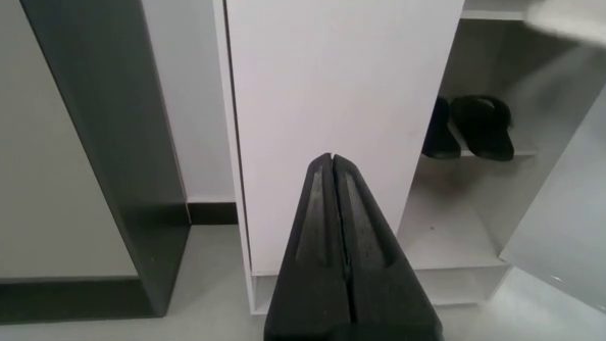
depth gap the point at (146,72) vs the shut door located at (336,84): 22 centimeters
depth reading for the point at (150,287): 64 centimeters
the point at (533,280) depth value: 84 centimeters
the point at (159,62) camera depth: 68 centimeters
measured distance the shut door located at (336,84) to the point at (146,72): 41 centimeters
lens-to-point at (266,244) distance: 59 centimeters
